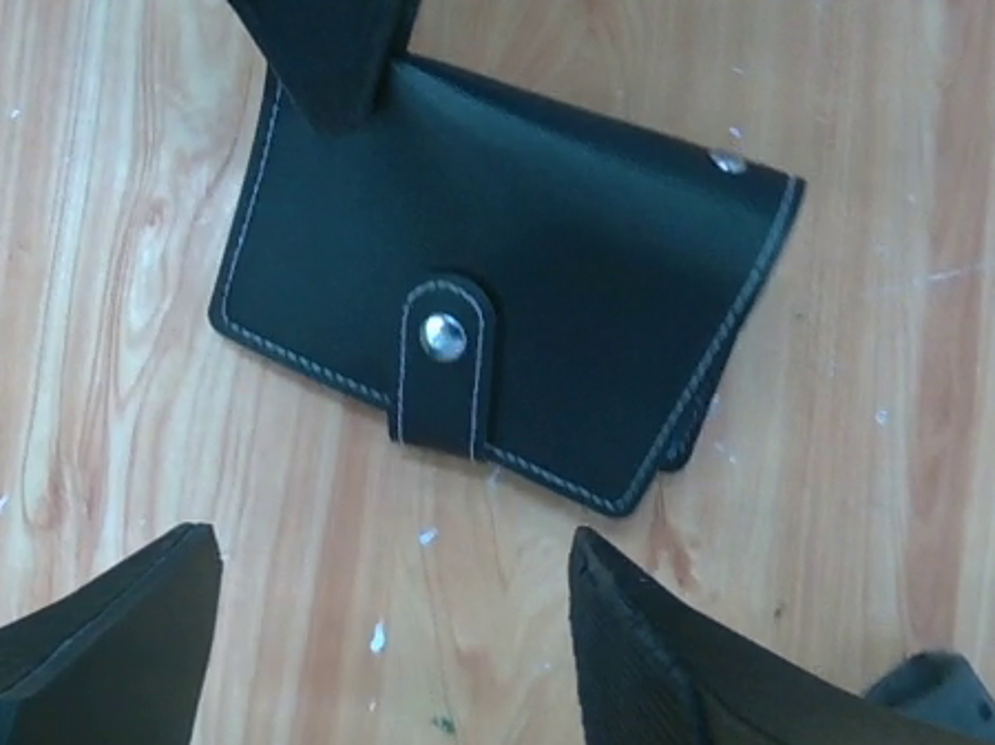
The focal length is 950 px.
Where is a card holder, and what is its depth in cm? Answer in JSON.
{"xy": [496, 264], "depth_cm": 18.6}
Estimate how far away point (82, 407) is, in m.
0.222
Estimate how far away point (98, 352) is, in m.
0.223
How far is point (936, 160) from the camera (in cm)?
22.7
